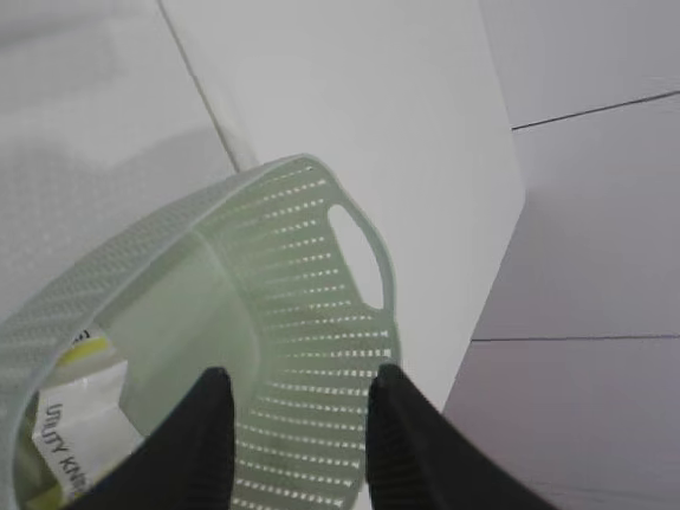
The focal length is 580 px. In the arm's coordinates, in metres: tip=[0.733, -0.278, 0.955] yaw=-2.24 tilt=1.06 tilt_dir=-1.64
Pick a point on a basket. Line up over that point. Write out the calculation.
Basket: pixel (232, 278)
Spot straight below the gripper: (44, 366)
Error right in the picture ≈ 0.170 m
Error up in the picture ≈ 0.036 m
Picture right, in the arm's axes = (cos(yaw), sin(yaw)) = (cos(-2.24), sin(-2.24)) = (-0.620, -0.784)
Picture up, in the arm's axes = (-sin(yaw), cos(yaw)) = (0.784, -0.620)
Move = error right · picture right + error up · picture up = 0.170 · (-0.620, -0.784) + 0.036 · (0.784, -0.620) = (-0.077, -0.156) m
New position = tip + move = (0.733, -0.278) + (-0.077, -0.156) = (0.656, -0.434) m
Distance to move = √((-0.077)² + (-0.156)²) = 0.174 m
Lined up before moving (within 0.02 m)? 0.174 ≥ 0.02, so no
